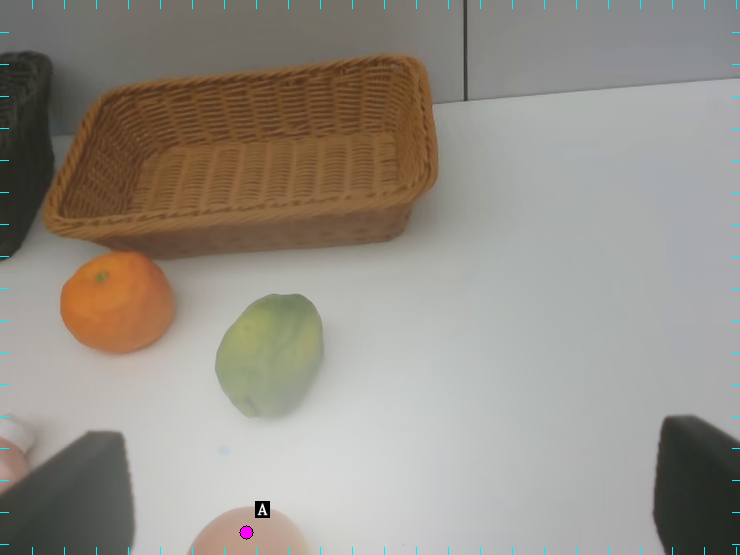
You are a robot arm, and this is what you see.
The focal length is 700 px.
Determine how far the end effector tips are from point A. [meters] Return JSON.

{"answer_m": 0.256}

